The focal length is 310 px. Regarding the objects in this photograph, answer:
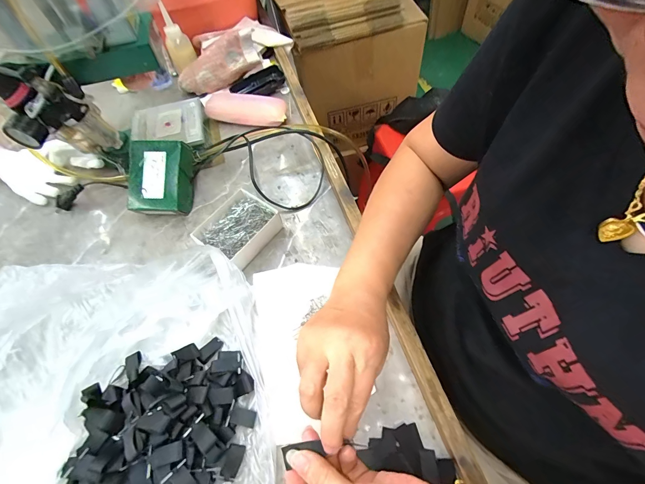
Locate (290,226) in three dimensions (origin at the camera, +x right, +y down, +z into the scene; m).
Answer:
(-0.049, -0.023, 0.472)

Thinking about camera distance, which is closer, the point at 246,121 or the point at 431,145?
the point at 431,145

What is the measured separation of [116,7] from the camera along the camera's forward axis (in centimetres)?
38.1

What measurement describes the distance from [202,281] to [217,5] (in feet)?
1.839

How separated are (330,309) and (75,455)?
285 mm

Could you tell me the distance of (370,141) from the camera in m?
0.847

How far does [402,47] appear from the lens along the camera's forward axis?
751mm

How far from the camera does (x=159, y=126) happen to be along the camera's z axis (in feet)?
1.745

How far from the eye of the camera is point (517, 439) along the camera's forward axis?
0.320 metres

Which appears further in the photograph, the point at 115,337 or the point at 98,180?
the point at 98,180

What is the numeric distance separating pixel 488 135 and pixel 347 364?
0.233 metres

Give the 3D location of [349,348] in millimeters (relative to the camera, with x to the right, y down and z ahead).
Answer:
(20, 79, 233)

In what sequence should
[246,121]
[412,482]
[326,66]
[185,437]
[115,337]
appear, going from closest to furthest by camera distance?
[412,482]
[185,437]
[115,337]
[246,121]
[326,66]

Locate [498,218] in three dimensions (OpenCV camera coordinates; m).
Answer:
(0.136, -0.018, 0.242)

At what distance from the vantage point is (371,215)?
14.18 inches

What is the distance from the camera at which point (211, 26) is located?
681 mm

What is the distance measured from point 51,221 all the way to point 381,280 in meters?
0.542

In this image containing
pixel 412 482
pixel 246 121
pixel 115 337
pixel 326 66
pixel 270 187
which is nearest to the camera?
pixel 412 482

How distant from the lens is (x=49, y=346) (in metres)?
0.361

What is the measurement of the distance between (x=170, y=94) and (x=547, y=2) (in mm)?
676

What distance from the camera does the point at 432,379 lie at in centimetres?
32.9

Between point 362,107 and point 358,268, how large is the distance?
68.3 cm

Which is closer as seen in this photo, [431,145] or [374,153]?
[431,145]
